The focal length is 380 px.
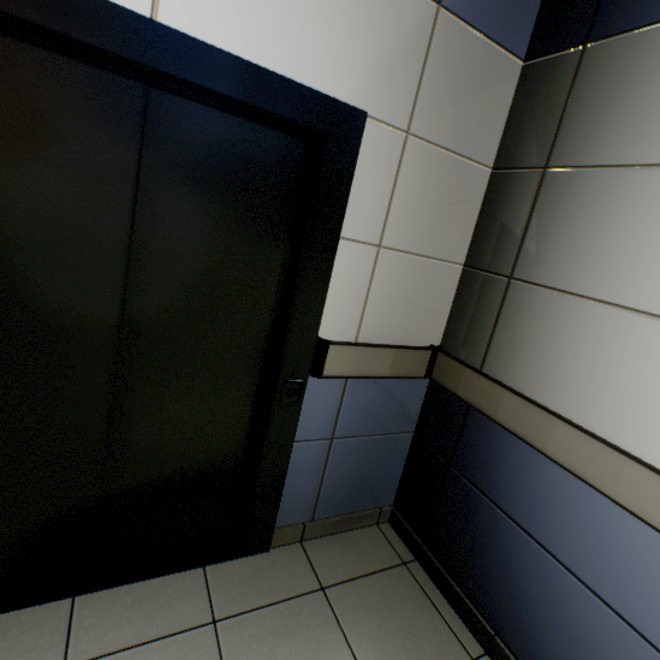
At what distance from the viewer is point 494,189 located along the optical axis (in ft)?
6.11

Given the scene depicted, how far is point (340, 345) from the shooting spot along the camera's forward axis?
1.78 metres

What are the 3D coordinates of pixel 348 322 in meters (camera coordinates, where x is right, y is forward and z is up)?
(0.09, 1.82, 0.04)

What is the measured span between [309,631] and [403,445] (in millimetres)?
980

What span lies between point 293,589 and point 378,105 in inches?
85.9

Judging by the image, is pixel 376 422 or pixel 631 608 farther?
pixel 376 422

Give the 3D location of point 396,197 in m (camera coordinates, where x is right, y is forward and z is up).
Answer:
(0.30, 1.70, 0.60)

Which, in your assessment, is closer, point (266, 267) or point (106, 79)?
point (106, 79)

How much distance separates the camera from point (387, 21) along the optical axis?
4.68ft

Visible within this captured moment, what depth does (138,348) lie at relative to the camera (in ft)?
5.12

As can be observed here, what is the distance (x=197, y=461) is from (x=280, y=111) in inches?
60.6

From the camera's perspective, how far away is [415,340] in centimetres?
205

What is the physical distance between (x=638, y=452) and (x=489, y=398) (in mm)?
578

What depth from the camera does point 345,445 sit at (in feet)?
6.80

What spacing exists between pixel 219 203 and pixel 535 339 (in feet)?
4.71

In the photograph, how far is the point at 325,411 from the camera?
6.35ft

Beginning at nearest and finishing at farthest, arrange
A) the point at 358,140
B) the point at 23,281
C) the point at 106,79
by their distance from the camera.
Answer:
the point at 106,79 < the point at 23,281 < the point at 358,140

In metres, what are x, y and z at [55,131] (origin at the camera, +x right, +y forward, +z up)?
(-0.86, 1.22, 0.63)

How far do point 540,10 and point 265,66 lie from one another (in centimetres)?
139

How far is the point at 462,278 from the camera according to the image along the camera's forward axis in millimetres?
2016

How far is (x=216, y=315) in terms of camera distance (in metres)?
1.65

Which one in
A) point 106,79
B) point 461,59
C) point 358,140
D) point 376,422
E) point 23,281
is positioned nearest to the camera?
point 106,79

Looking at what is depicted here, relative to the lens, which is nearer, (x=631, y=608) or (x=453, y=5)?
(x=631, y=608)
